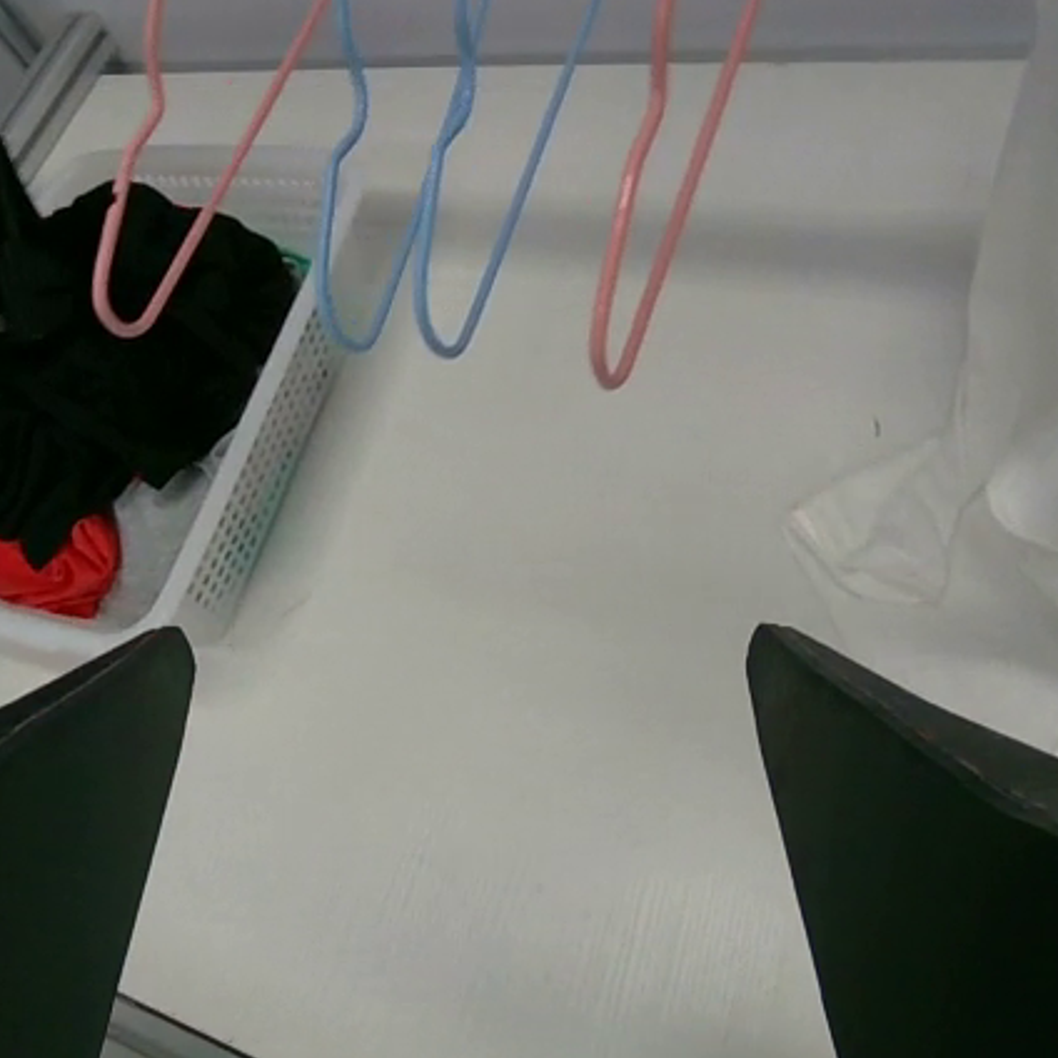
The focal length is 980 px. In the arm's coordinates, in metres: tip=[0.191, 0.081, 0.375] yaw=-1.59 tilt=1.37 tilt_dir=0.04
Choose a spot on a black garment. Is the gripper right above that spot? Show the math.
Black garment: pixel (68, 412)
Where the gripper would land: (692, 915)
Error right in the image ≈ -0.289 m
Error up in the image ≈ 0.246 m
Image right, in the arm's axes = (cos(yaw), sin(yaw)) = (cos(-1.59), sin(-1.59)) = (-0.019, -1.000)
Image up, in the arm's axes = (-sin(yaw), cos(yaw)) = (1.000, -0.019)
Move = error right × image right + error up × image up = -0.289 × (-0.019, -1.000) + 0.246 × (1.000, -0.019) = (0.251, 0.284) m
Goal = tip + move = (0.191, 0.081) + (0.251, 0.284) = (0.442, 0.365) m
Distance to move = √(0.251² + 0.284²) = 0.379 m
Lined up (within 0.02 m)? 0.379 ≥ 0.02, so no
